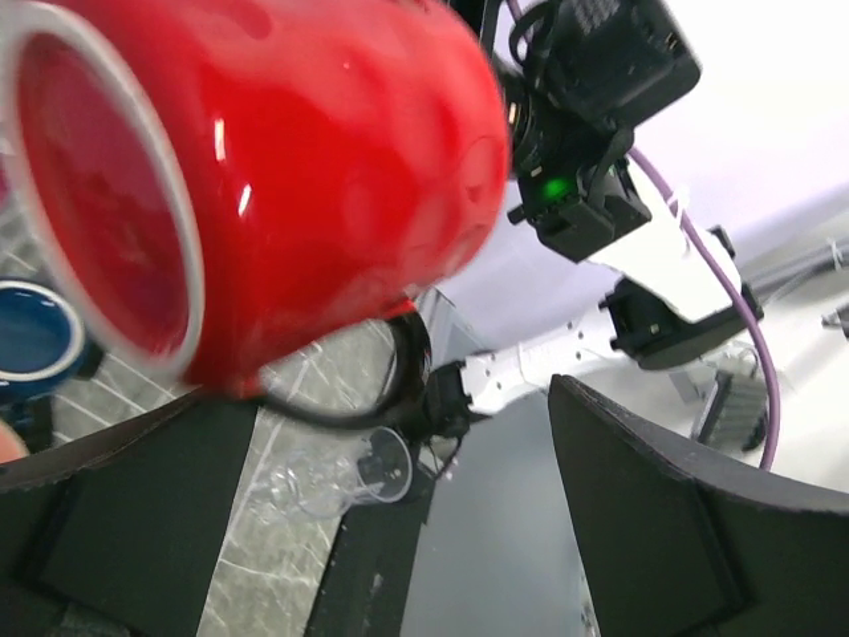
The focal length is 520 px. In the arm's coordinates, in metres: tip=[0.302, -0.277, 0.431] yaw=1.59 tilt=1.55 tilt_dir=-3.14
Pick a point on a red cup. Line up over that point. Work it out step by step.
Red cup: at (246, 173)
Spot straight below the gripper: (39, 588)
Gap right in the picture: about -0.070 m, ignoring height (the point only appears right of the landing spot because of the viewpoint)
Gap up in the picture: about -0.011 m, ignoring height (the point only appears above the landing spot because of the viewpoint)
Picture right, in the arm's axes = (cos(yaw), sin(yaw)) = (cos(1.59), sin(1.59)) = (-0.019, 1.000)
Picture up, in the arm's axes = (-sin(yaw), cos(yaw)) = (-1.000, -0.019)
Move = gap right * picture right + gap up * picture up = -0.070 * (-0.019, 1.000) + (-0.011) * (-1.000, -0.019) = (0.012, -0.070) m
New position = tip + move = (0.302, -0.277) + (0.012, -0.070) = (0.314, -0.347) m
Distance to move = sqrt(0.012^2 + (-0.070)^2) = 0.071 m
Lined up to begin with (within 0.02 m)? 0.071 >= 0.02, so no
